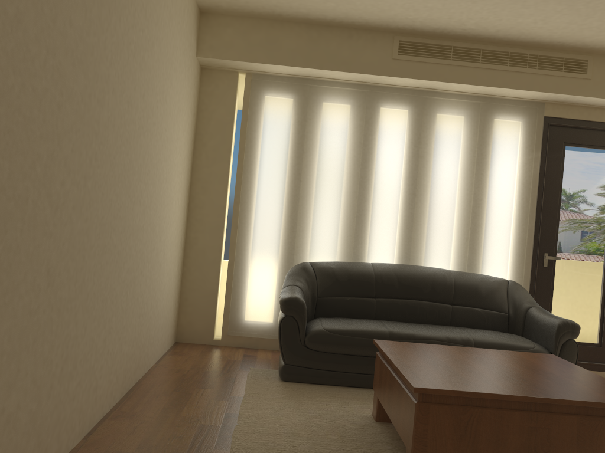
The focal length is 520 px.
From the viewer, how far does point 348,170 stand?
4972mm

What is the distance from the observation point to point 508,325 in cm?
457

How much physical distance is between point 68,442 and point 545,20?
4.41m

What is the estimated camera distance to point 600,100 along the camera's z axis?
485cm

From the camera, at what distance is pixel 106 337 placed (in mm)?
2849

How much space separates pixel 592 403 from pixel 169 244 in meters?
3.12

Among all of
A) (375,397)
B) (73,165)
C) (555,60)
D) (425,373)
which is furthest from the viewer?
(555,60)

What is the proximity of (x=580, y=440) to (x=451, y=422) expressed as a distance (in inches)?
23.7

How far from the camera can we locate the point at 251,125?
494cm

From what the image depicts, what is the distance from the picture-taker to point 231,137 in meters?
4.95

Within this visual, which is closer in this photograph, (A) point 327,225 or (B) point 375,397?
(B) point 375,397

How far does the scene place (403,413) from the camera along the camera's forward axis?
2.57 metres

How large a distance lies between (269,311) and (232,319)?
352 mm

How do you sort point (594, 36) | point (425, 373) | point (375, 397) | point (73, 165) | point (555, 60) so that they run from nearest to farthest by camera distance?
point (73, 165) → point (425, 373) → point (375, 397) → point (594, 36) → point (555, 60)

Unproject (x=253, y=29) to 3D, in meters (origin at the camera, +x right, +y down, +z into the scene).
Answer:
(-0.43, -1.76, 4.67)

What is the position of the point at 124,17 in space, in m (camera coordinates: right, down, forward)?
(-0.91, -1.07, 2.67)

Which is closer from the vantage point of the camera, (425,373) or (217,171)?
(425,373)

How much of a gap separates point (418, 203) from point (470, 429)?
9.43ft

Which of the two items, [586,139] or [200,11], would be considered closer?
[200,11]

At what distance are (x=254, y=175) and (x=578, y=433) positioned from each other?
11.1ft

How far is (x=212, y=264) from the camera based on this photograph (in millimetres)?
4935

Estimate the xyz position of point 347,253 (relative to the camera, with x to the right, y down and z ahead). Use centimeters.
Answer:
(43, 26, 496)

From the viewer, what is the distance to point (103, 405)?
2.91 metres
